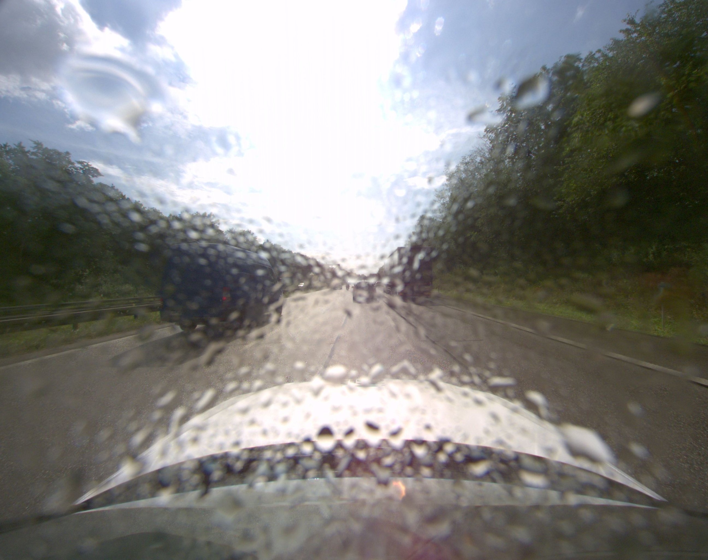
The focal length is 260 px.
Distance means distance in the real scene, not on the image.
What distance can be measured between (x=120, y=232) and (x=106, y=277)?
51.9 ft

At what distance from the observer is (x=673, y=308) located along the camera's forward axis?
9.38 metres

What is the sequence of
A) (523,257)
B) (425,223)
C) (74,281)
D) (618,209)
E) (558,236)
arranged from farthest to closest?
(425,223), (74,281), (523,257), (558,236), (618,209)

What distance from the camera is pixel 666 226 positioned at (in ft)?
44.5

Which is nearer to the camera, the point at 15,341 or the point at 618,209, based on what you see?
the point at 15,341

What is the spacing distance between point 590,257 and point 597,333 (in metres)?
11.0

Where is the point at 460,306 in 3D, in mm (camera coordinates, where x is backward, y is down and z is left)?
(-15064, 1546, -5745)

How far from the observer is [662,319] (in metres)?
9.36

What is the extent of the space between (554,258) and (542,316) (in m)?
13.0

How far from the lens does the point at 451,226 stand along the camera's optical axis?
3626cm

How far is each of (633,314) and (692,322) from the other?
181 cm

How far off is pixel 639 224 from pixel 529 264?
23.7 feet

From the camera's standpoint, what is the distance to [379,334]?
739 centimetres

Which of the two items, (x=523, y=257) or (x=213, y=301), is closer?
(x=213, y=301)

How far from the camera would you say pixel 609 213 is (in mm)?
17210

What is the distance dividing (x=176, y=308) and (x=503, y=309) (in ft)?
44.0

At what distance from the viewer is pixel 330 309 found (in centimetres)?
1412

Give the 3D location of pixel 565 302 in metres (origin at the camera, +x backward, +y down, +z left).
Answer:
(-14.44, 1.27, -11.25)

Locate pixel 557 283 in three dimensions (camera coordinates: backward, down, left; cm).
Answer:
(-1632, 34, -1220)

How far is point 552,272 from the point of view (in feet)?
59.0

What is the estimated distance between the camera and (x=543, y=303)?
1552 centimetres

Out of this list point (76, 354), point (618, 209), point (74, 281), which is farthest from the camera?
point (74, 281)
